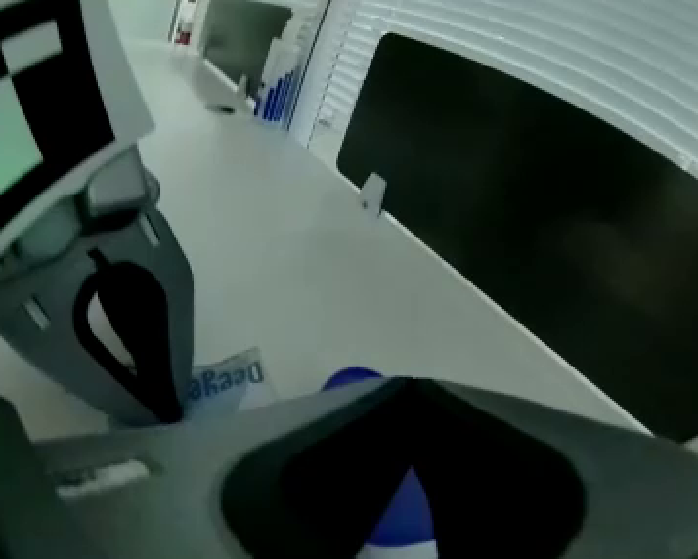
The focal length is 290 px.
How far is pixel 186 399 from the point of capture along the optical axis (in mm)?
173

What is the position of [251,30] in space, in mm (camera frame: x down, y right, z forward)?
(-621, -288, 601)

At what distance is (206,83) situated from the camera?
0.709 metres

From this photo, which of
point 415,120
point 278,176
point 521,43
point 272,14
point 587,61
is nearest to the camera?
point 587,61

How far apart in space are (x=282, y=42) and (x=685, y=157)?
0.713 m

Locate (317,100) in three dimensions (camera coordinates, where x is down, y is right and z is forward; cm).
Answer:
(-32.6, -7.0, 48.9)

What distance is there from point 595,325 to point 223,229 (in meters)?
0.411

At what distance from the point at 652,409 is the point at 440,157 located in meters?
0.383

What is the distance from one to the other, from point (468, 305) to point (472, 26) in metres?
0.341

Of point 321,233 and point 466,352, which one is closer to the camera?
point 466,352

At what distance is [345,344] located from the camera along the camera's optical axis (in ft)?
0.841

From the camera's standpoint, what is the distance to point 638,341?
0.209 metres

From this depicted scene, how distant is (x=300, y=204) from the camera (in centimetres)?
39.8

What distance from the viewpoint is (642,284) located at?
0.638 feet

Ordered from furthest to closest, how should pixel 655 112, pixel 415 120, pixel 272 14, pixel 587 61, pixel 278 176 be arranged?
pixel 272 14
pixel 278 176
pixel 415 120
pixel 587 61
pixel 655 112

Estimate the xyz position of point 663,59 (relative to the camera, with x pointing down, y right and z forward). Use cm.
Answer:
(-18.9, 27.5, 12.0)

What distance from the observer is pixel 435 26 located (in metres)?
0.277

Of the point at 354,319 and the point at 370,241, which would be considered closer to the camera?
the point at 354,319

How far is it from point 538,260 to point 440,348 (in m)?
0.139

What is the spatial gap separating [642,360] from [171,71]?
1227mm

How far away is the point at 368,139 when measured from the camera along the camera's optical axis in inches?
15.61

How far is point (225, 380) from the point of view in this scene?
19.3cm

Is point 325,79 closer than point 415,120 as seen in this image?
No
